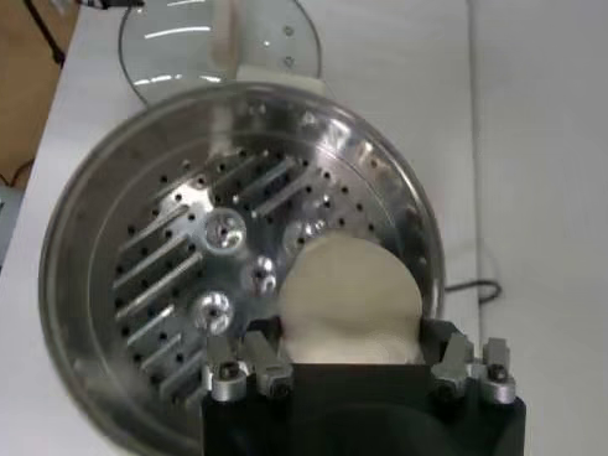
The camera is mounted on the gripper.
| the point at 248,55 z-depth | 61 centimetres. |
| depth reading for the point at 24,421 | 45 centimetres. |
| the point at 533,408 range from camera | 51 centimetres. |
